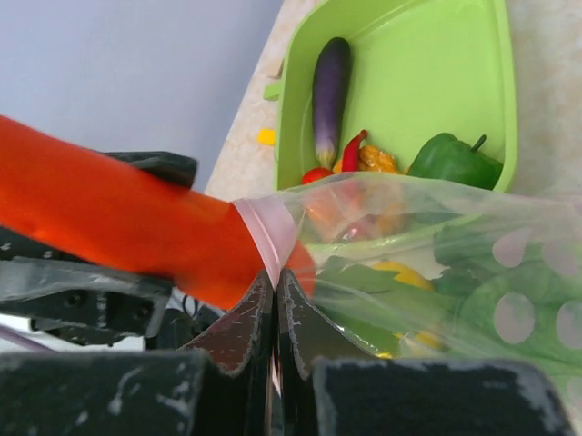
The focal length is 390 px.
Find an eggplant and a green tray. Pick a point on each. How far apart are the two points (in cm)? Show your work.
Eggplant: pixel (329, 91), depth ≈ 53.7 cm
Green tray: pixel (411, 45), depth ≈ 50.6 cm
Gap across the image ≈ 11.4 cm
Depth gap = 53.7 - 50.6 = 3.1 cm
Distance = √(gap across the image² + depth gap²) = √(11.4² + 3.1²) = 11.8 cm
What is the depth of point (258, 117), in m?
0.705
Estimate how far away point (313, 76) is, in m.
0.570
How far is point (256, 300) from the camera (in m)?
0.109
